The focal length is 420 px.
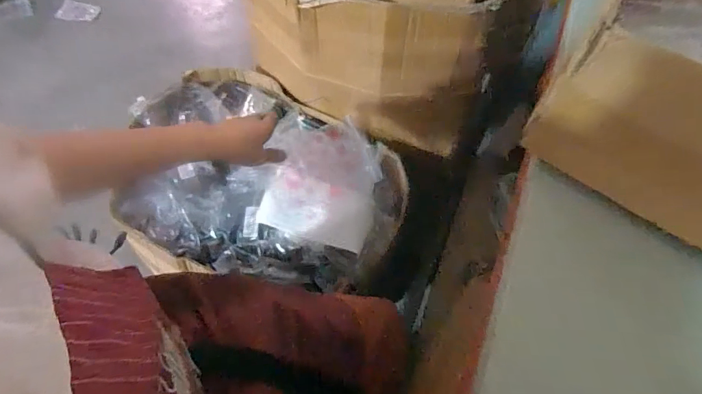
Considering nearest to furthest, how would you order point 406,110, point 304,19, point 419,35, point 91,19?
point 419,35 → point 304,19 → point 406,110 → point 91,19

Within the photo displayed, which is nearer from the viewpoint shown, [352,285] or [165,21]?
[352,285]

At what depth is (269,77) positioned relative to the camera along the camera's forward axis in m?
0.953

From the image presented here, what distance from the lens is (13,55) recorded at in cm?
140.4

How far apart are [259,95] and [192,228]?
14.17 inches

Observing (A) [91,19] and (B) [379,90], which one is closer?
(B) [379,90]

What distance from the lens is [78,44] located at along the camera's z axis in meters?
1.471

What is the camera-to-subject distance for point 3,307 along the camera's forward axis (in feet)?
0.549

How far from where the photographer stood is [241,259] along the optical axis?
77.7 centimetres

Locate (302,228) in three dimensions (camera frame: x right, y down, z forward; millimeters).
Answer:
(-94, 60, 790)

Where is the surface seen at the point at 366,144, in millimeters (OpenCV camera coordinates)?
(30, -110, 873)

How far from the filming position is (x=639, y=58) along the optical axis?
0.878 ft

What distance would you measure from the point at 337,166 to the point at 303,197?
103mm

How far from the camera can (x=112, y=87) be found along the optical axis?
4.724 feet

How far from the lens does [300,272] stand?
2.545 feet

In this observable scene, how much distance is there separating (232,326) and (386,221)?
1.264ft

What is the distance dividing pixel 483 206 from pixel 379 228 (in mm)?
203

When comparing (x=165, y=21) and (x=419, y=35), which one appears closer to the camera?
(x=419, y=35)

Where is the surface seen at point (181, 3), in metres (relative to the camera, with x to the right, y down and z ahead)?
(-0.679, -0.772, 1.590)

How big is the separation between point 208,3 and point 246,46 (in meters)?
0.278

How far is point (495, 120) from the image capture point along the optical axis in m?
0.819

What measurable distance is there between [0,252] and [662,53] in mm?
367

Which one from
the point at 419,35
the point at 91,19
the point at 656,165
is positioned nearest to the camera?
the point at 656,165
